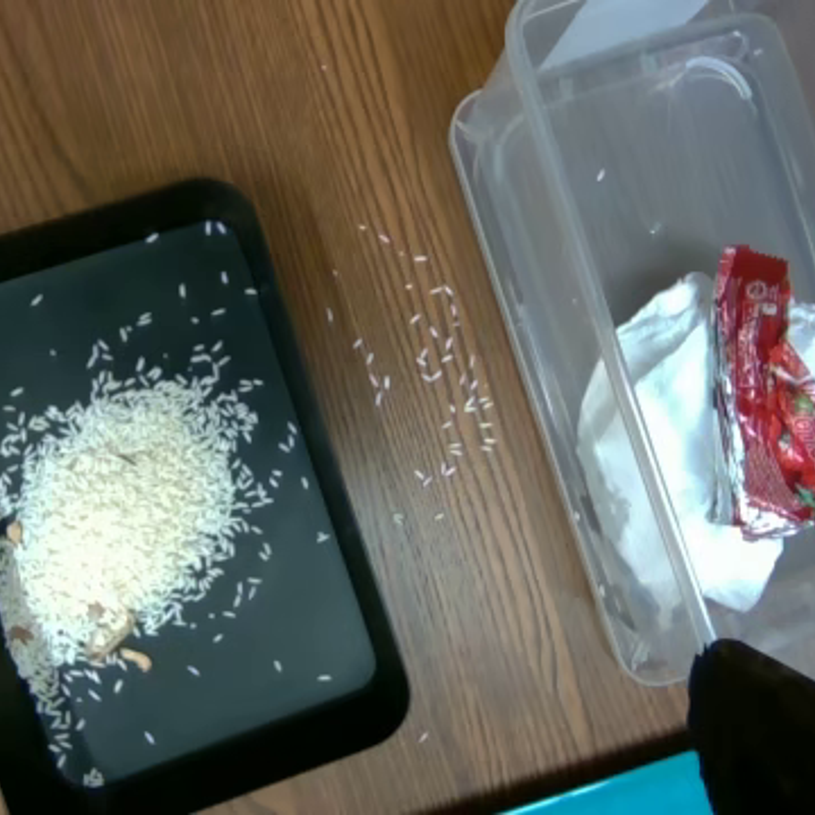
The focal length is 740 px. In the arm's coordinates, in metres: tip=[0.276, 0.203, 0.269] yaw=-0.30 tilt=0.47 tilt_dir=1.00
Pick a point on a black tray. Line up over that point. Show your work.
Black tray: pixel (247, 723)
Spot straight below the gripper: (268, 474)
Gap right in the picture ≈ -0.009 m
Gap up in the picture ≈ -0.126 m
Picture right, in the arm's axes = (cos(yaw), sin(yaw)) = (cos(-0.30), sin(-0.30)) = (0.955, -0.296)
Picture up, in the arm's axes = (-sin(yaw), cos(yaw)) = (0.296, 0.955)
Move = gap right × picture right + gap up × picture up = -0.009 × (0.955, -0.296) + (-0.126) × (0.296, 0.955) = (-0.046, -0.118) m
Target = tip + move = (0.276, 0.203) + (-0.046, -0.118) = (0.230, 0.085) m
Distance to move = √((-0.046)² + (-0.118)²) = 0.127 m
Already lined up (within 0.02 m)? 0.127 ≥ 0.02, so no
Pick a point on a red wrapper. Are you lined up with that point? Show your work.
Red wrapper: pixel (798, 478)
Spot straight below the gripper: (268, 474)
Gap right in the picture ≈ 0.237 m
Gap up in the picture ≈ 0.004 m
Picture right, in the arm's axes = (cos(yaw), sin(yaw)) = (cos(-0.30), sin(-0.30)) = (0.955, -0.296)
Picture up, in the arm's axes = (-sin(yaw), cos(yaw)) = (0.296, 0.955)
Move = gap right × picture right + gap up × picture up = 0.237 × (0.955, -0.296) + 0.004 × (0.296, 0.955) = (0.228, -0.066) m
Target = tip + move = (0.276, 0.203) + (0.228, -0.066) = (0.504, 0.137) m
Distance to move = √(0.228² + (-0.066)²) = 0.237 m
Lined up (within 0.02 m)? 0.237 ≥ 0.02, so no
